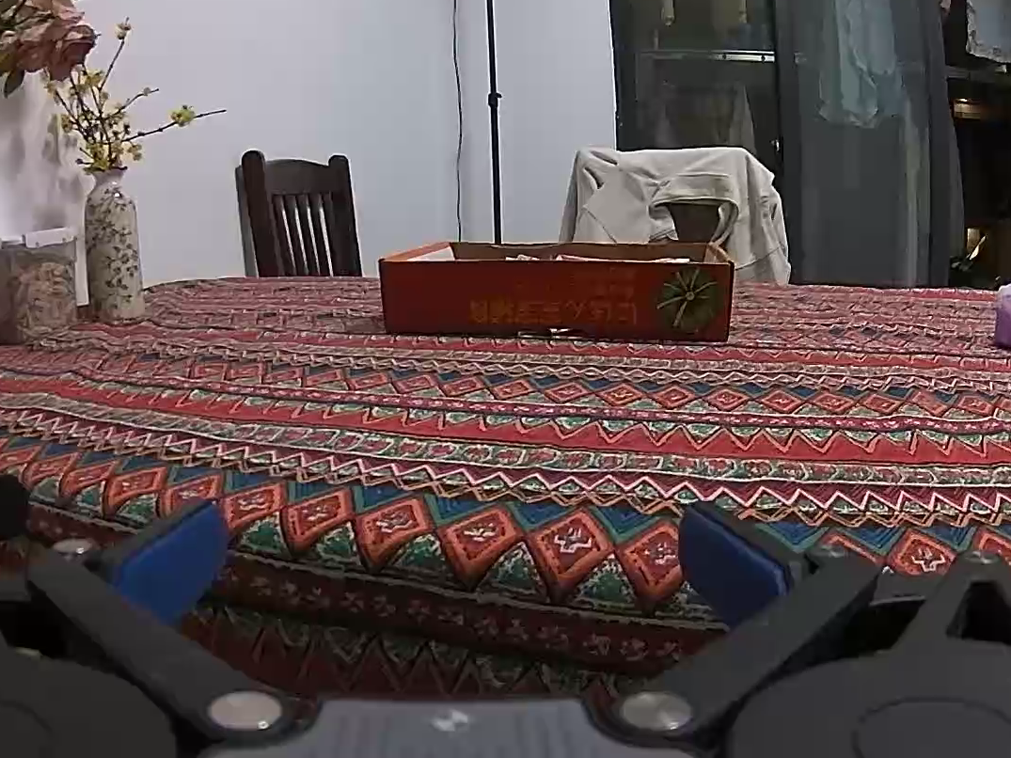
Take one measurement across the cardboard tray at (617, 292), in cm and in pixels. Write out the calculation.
Actual size ≈ 32.0 cm
Edge pixels: (381, 284), (732, 292)
Size in pixels = sqrt((732 - 381)^2 + (292 - 284)^2) = 351 px
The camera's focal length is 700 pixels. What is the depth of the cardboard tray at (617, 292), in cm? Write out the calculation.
Depth = focal length * actual size / size in pixels = 700 * 32.0 / 351 = 63.8 cm
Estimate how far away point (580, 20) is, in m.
2.080
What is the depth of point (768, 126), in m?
2.178
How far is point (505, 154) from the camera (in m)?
2.184
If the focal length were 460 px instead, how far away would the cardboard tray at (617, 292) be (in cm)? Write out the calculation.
Depth = focal length * actual size / size in pixels = 460 * 32.0 / 351 = 41.9 cm
